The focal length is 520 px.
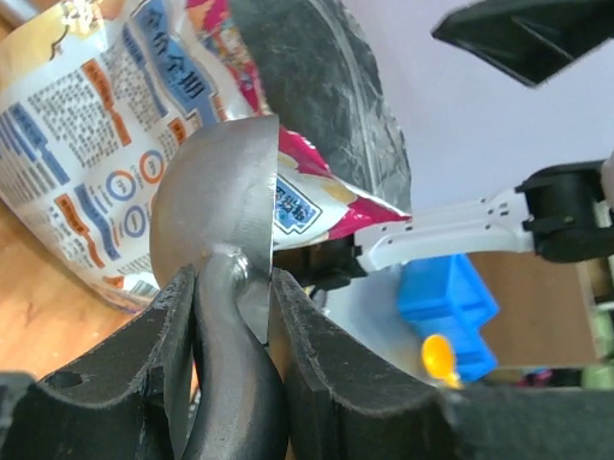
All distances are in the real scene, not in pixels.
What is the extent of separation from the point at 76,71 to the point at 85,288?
0.23 m

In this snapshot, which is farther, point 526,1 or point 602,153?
point 602,153

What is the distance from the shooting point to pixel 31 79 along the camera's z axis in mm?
348

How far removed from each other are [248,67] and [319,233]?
0.15m

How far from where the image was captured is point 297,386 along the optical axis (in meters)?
0.09

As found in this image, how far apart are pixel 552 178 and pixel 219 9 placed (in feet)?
1.46

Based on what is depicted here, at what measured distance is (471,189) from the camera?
0.97m

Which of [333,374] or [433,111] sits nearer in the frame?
[333,374]

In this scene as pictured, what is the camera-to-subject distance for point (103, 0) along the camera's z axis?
33.6 centimetres

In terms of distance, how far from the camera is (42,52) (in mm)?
341

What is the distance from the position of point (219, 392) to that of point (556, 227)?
55.7cm

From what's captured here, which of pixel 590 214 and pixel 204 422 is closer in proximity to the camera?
pixel 204 422

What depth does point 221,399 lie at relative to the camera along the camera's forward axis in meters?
0.09

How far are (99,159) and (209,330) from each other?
0.31m

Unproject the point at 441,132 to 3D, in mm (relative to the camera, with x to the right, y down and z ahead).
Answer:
(222, -164, 905)

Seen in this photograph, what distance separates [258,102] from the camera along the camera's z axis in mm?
308

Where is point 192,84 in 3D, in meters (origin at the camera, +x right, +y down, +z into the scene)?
(-0.074, -0.094, 0.326)

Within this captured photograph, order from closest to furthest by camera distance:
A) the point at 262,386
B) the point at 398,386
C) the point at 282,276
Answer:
1. the point at 398,386
2. the point at 262,386
3. the point at 282,276

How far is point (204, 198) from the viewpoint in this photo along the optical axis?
6.05 inches

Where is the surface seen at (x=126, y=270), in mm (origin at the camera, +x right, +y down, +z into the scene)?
(-147, 33, 409)

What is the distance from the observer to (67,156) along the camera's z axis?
0.38 metres

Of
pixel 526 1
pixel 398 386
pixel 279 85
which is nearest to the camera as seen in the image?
pixel 398 386

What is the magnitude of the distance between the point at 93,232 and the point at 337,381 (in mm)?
370
